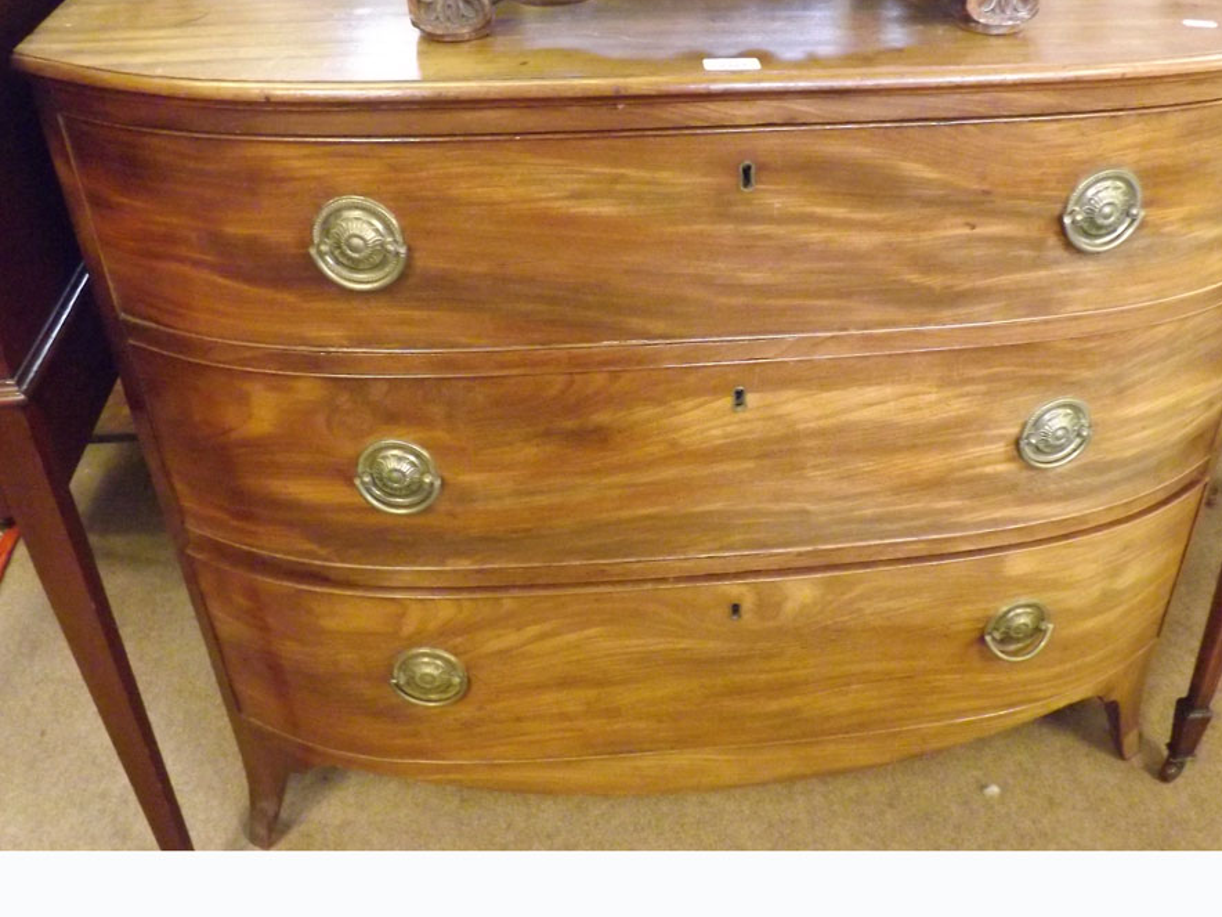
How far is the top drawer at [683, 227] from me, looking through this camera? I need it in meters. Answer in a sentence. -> From the lens, the top drawer at [683, 227] is about 1.393 meters away.
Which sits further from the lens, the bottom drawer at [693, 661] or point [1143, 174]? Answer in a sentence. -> Ranking point [1143, 174] and the bottom drawer at [693, 661] by depth, the farther comes out as the bottom drawer at [693, 661].
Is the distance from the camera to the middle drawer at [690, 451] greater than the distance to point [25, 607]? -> No.
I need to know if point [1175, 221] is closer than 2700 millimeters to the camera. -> Yes.
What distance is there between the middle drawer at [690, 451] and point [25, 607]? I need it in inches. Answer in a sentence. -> The direct distance between the middle drawer at [690, 451] and point [25, 607] works out to 42.6 inches.
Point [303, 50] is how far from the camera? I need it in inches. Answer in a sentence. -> Point [303, 50] appears at a camera distance of 53.2 inches.
